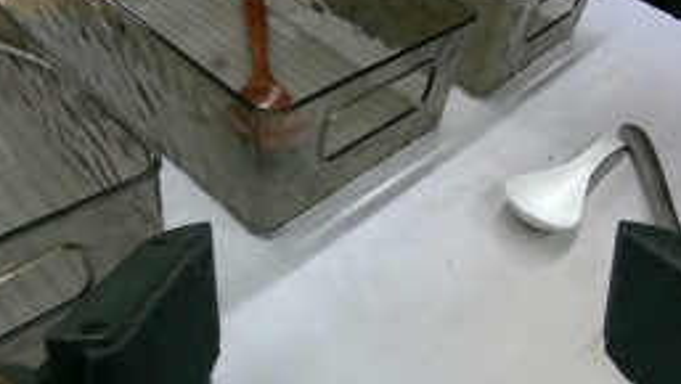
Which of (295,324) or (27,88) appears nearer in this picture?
(295,324)

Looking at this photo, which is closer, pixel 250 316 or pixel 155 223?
pixel 155 223

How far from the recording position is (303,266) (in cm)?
27.5

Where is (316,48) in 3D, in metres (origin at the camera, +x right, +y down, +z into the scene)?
(-0.016, -0.098, 0.404)

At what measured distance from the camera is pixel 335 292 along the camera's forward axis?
0.876 ft

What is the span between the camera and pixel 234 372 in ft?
0.765

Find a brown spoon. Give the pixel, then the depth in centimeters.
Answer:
[261, 51], 38.2 centimeters

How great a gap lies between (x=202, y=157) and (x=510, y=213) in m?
0.168

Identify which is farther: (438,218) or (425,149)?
(425,149)

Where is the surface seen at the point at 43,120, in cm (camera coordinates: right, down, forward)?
(-14.5, -3.5, 29.1)

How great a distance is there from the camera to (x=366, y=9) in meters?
0.367

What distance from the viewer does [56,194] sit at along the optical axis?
284 mm

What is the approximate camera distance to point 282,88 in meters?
0.344

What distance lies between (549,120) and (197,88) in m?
0.242

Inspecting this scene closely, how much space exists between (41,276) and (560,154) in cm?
29.6

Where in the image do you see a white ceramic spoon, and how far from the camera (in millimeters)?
[557, 186], 320 millimeters

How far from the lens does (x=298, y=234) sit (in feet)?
0.945

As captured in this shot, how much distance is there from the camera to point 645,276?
0.284ft

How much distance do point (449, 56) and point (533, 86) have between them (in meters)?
0.129
